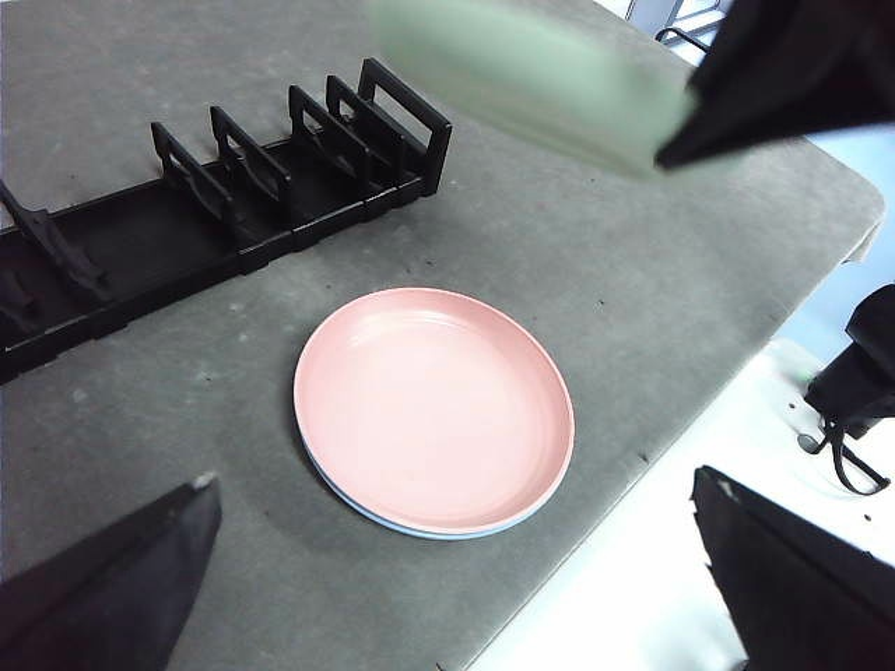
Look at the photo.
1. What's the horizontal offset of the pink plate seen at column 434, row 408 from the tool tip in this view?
Something like 1.9 cm to the left.
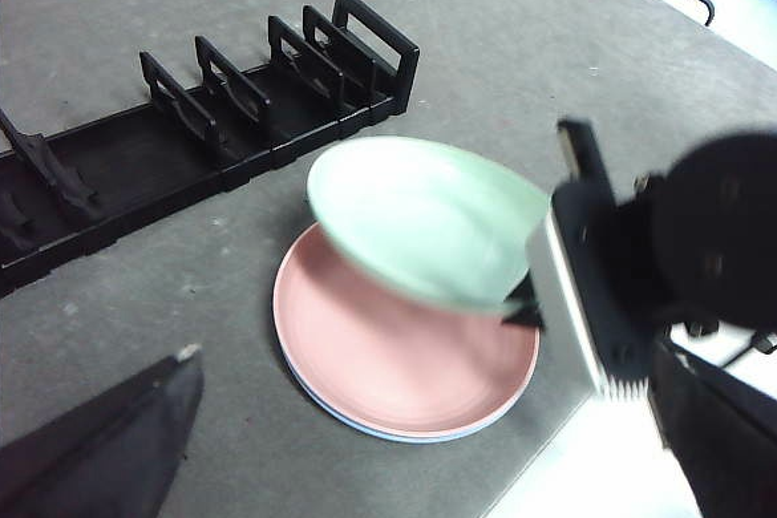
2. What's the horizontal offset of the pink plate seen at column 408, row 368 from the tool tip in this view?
Something like 1.6 cm to the left.
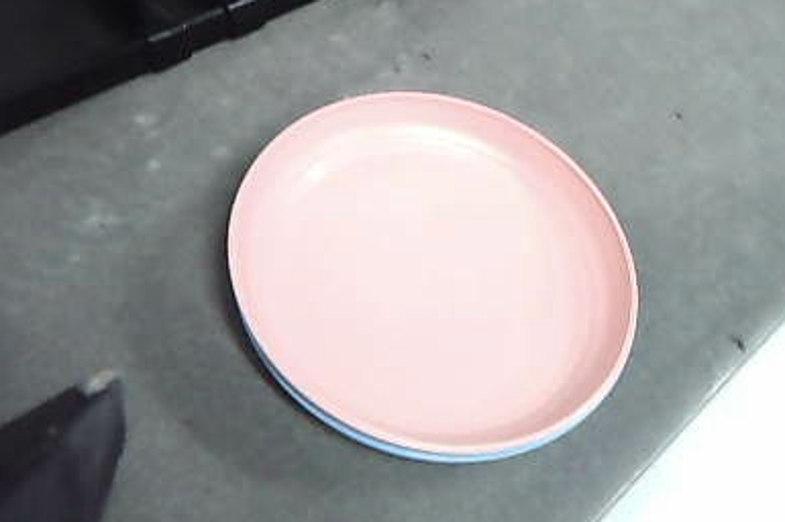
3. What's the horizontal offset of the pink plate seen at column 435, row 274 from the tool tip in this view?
Something like 1.9 cm to the left.
